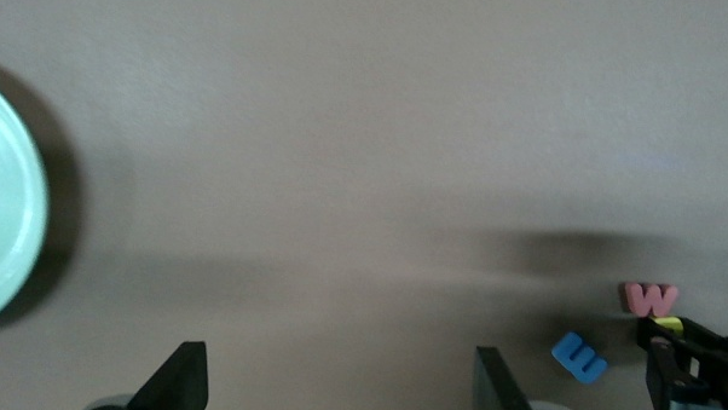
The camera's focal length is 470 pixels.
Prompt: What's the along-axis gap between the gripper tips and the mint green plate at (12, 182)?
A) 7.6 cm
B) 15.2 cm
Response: B)

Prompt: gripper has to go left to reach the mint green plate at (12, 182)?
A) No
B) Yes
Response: B)

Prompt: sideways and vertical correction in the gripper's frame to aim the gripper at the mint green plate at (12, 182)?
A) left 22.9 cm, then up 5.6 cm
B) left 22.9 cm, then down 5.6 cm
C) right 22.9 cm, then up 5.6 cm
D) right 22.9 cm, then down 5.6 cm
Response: A)

